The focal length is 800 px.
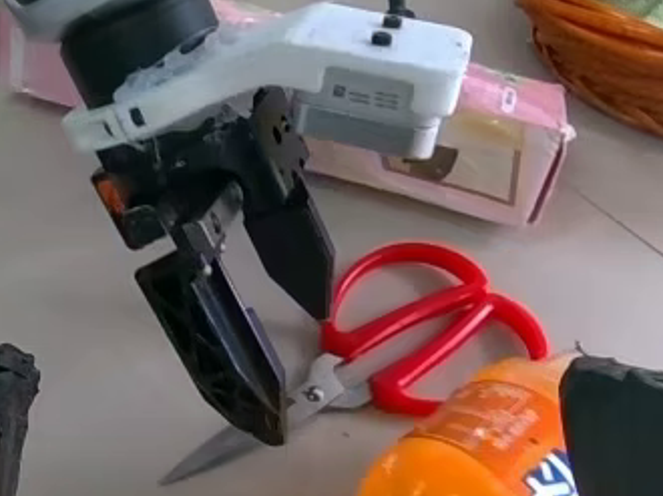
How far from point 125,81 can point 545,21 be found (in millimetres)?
279

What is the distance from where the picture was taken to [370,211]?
1.249 feet

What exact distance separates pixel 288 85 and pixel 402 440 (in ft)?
0.34

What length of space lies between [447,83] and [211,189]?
7.2 cm

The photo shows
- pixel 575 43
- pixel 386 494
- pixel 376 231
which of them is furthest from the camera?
pixel 575 43

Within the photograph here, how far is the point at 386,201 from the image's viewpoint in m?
0.39

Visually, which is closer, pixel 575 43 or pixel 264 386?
pixel 264 386

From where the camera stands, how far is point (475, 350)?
0.33 meters

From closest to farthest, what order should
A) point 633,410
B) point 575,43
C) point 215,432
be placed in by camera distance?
point 633,410 → point 215,432 → point 575,43

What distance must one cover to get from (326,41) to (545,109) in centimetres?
17.5

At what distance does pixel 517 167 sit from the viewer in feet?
1.20

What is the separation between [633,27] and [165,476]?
29.4cm

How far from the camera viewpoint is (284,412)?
26.0 centimetres

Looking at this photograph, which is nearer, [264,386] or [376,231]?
[264,386]

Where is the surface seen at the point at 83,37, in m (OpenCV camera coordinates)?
(-0.070, -0.060, 0.222)

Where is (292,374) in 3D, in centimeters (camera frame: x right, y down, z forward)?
(-1.5, 4.9, 30.2)

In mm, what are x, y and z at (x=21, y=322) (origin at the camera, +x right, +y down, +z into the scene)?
(-121, 29, 297)

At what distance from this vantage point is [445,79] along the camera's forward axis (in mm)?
215

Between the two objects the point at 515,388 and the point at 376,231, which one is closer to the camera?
the point at 515,388

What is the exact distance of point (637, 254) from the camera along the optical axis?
0.39 m

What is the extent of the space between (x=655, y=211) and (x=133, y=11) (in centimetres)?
29.0

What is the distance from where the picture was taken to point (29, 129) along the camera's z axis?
386 mm

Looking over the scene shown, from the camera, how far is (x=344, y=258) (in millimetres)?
354
